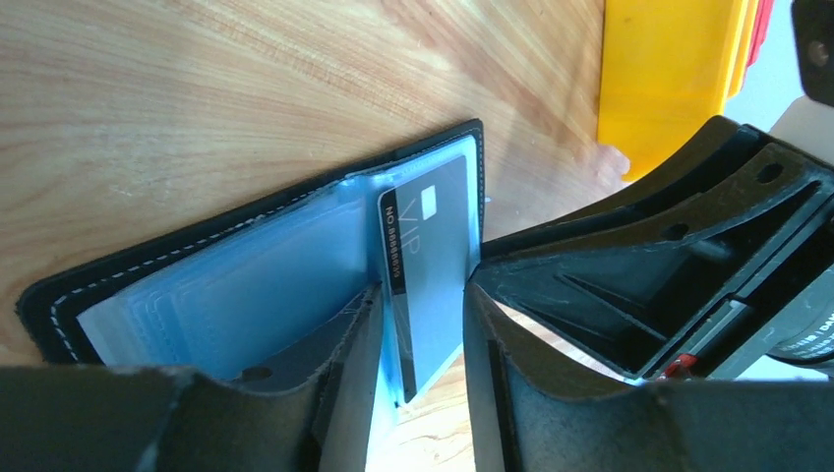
> As the picture shows it, must the stitched black cover at (65, 294) be moved right or left so that it lines up with the unmoving gripper?
a) right b) left
a)
> If the goal is clearance from the yellow bin at (676, 43), is the correct sideways move for the gripper right or left?
a) right b) left
b)
> do the fingertips undershoot the yellow bin at (676, 43) when the gripper goes 100 mm forward?
a) No b) Yes
b)
> The yellow bin at (676, 43) stays put while the stitched black cover at (65, 294) is moved to it. Is that move closer to the camera or farther from the camera?
a) closer b) farther
b)
